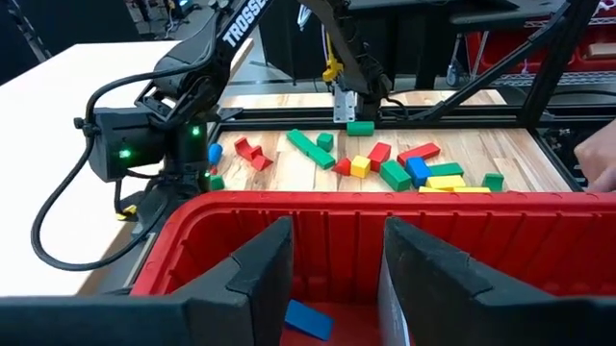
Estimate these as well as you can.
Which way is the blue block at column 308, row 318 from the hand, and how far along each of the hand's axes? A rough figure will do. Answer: Left: 1 cm; down: 26 cm; forward: 22 cm
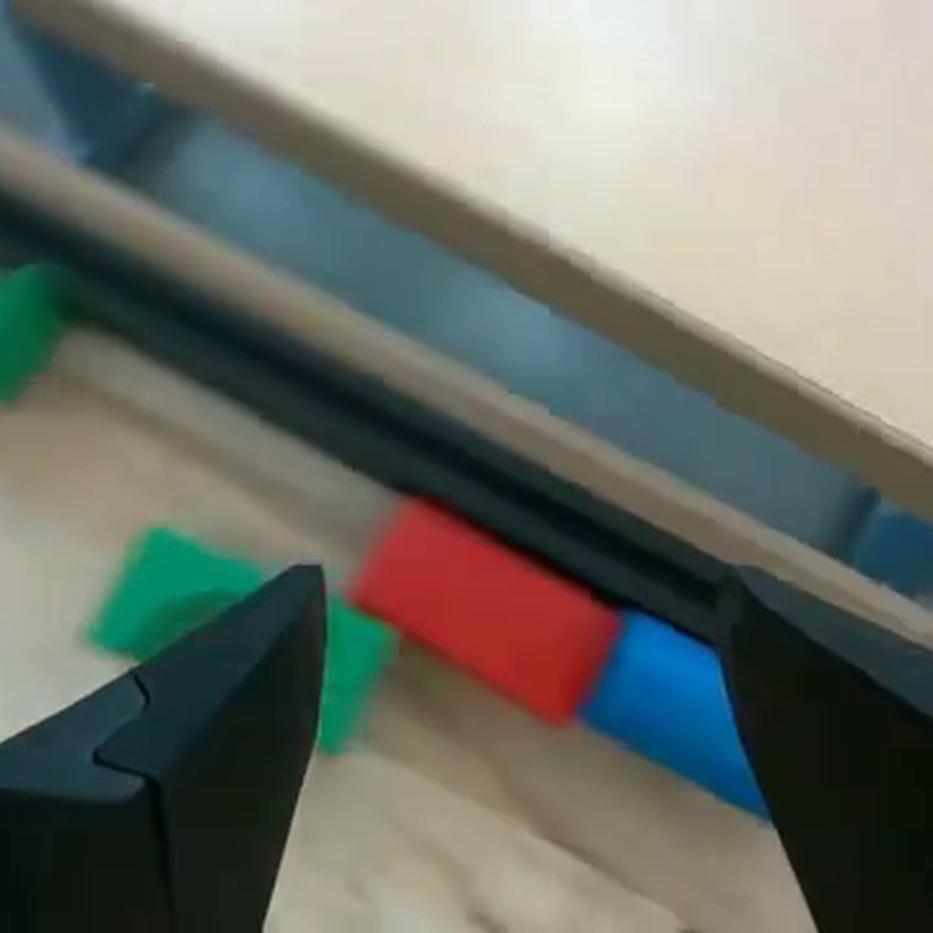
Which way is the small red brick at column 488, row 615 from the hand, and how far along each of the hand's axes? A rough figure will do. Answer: Left: 0 cm; down: 5 cm; forward: 9 cm
